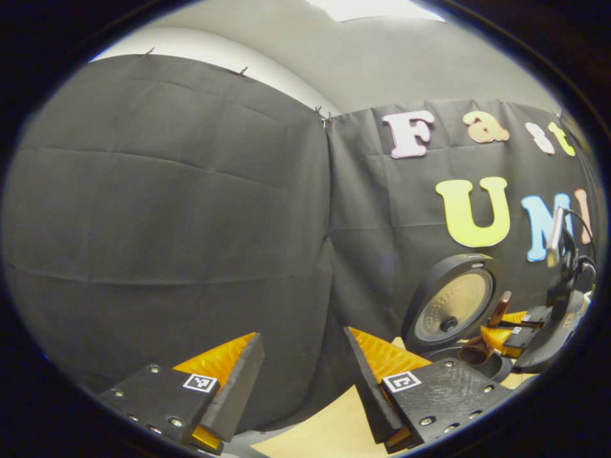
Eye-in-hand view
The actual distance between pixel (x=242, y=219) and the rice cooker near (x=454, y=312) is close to 0.69 m.
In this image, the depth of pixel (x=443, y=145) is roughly 0.75 m.
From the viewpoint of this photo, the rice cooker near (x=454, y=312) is 0.33 m away.
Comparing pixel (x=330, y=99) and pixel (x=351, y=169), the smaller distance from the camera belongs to pixel (x=351, y=169).
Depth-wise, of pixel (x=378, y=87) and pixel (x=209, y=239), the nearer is pixel (x=209, y=239).
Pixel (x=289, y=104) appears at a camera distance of 0.98 m.
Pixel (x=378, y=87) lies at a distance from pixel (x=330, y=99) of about 0.91 m.
